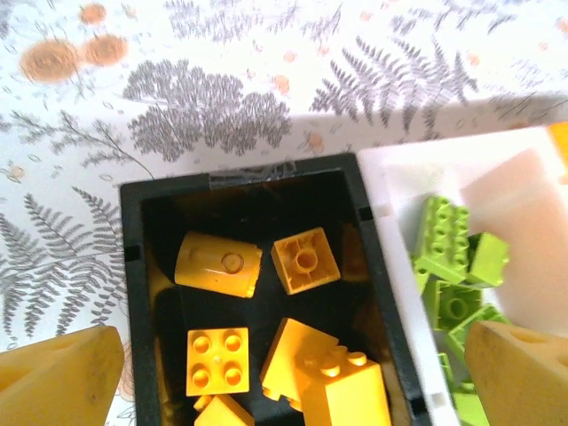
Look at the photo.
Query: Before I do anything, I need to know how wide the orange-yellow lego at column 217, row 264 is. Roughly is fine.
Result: 0.03 meters.
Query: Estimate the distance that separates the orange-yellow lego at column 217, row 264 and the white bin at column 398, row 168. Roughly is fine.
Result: 0.12 meters.
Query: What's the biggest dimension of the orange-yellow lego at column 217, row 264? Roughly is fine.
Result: 0.05 meters.
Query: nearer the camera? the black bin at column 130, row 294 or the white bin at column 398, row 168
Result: The black bin.
